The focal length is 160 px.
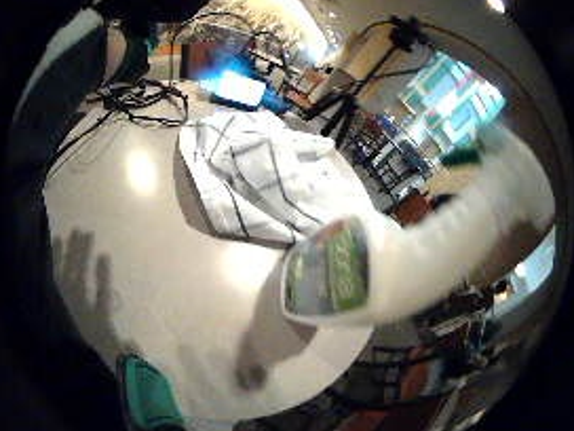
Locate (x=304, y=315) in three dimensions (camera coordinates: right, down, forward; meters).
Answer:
(0.017, 0.098, 0.140)

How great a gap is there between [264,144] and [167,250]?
0.536ft

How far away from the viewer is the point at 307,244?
7.14 inches

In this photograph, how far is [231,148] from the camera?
18.8cm

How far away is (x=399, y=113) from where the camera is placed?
3.356m

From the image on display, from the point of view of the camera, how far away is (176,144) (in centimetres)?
20.6

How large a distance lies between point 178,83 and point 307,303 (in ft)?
1.881

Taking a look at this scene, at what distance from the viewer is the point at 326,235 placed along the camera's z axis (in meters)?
0.160

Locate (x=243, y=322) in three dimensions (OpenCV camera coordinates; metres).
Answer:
(-0.046, 0.114, 0.148)

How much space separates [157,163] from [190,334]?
0.215 m

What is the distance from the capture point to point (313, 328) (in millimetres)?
180

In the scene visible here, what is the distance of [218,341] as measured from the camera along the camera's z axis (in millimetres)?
125

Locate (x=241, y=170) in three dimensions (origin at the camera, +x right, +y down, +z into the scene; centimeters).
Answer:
(-5.7, -5.6, 19.0)

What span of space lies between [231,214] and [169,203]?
0.268 feet

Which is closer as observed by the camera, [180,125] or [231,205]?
[231,205]

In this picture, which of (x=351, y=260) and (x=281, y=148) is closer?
(x=351, y=260)

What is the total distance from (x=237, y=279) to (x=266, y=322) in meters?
0.059

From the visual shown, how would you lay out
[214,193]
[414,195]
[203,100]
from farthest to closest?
[414,195] > [203,100] > [214,193]

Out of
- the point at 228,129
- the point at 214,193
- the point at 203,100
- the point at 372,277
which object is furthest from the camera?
the point at 203,100

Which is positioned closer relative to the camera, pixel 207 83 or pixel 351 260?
pixel 351 260

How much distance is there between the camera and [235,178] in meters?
0.196

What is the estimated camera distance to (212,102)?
0.315 m

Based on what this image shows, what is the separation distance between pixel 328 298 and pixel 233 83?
451 mm
